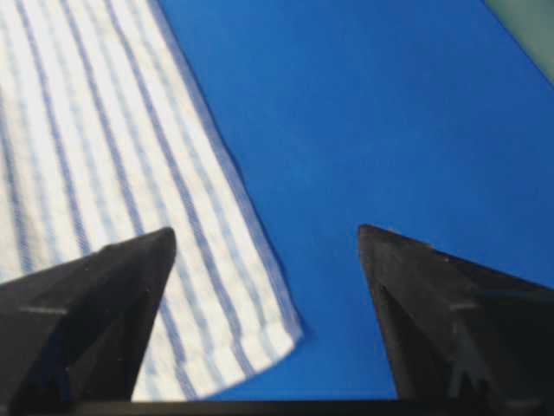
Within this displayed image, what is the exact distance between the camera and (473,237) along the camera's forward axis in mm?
282

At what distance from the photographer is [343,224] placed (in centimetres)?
28.2

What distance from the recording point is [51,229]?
0.884ft

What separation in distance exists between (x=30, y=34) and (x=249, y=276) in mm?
205

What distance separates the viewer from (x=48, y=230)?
269mm

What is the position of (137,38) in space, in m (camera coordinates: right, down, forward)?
(-0.083, -0.108, 0.341)

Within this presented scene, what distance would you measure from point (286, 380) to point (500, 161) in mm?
168

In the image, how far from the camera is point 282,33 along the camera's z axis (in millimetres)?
351

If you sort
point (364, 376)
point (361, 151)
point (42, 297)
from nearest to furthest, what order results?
point (42, 297), point (364, 376), point (361, 151)

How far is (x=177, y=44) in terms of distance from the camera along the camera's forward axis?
1.122 feet

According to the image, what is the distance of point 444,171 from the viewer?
0.302 metres

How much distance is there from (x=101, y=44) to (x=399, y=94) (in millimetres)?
179

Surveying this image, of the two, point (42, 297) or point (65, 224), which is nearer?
point (42, 297)

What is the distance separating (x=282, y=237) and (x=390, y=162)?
2.99 inches

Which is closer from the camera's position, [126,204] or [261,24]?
[126,204]

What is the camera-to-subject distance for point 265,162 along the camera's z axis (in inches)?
11.79

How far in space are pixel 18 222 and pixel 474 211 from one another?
227 mm

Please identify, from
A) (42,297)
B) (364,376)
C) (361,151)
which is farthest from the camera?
(361,151)

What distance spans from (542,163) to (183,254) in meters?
0.200

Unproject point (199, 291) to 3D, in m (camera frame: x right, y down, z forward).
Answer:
(-0.034, 0.035, 0.258)

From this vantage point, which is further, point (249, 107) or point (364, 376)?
point (249, 107)

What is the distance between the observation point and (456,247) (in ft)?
0.915

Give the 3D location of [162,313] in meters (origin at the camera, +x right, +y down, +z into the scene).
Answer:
(-0.050, 0.044, 0.252)
